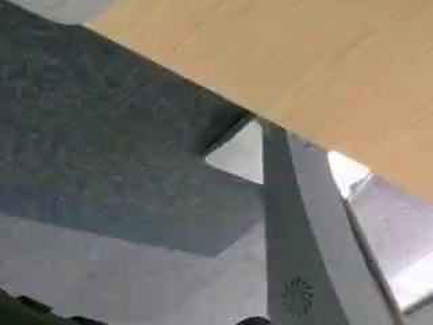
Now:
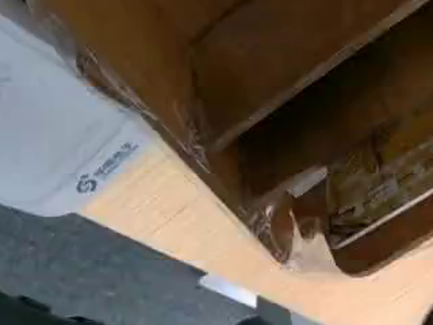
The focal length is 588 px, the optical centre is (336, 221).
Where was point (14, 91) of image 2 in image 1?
out of view
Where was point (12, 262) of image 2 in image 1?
[18, 150]
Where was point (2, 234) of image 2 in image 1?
[3, 123]
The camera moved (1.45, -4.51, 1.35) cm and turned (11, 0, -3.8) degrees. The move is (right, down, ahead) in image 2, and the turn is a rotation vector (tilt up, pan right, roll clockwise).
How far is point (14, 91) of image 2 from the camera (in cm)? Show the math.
Same point in image 1: out of view, so can't triangulate
Estimated depth ≈ 22.0 cm
